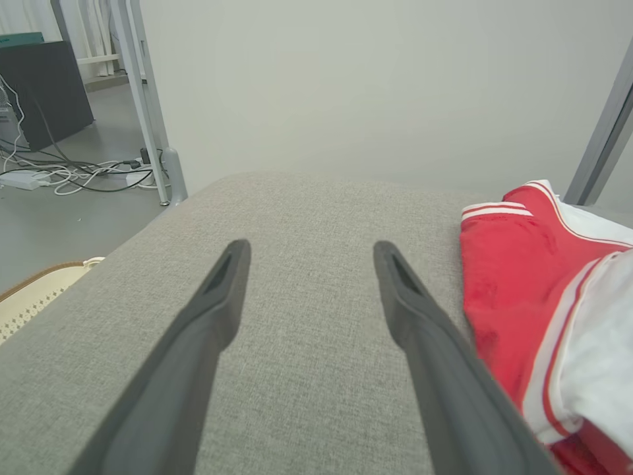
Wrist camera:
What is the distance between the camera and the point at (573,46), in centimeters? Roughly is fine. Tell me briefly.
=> The z-distance from the camera to the point at (573,46) is 50 cm.
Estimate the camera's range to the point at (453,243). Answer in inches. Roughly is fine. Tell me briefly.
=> The depth of the point at (453,243) is 12 in.
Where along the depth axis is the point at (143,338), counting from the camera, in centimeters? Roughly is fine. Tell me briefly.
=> From the viewpoint of this photo, the point at (143,338) is 22 cm away.
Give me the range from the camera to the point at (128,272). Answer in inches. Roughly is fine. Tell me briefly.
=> Relative to the camera, the point at (128,272) sits at a depth of 11 in.
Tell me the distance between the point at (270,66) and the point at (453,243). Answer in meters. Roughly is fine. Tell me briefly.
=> Straight-line distance, the point at (270,66) to the point at (453,243): 0.57 m.
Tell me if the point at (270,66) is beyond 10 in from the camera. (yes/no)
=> Yes
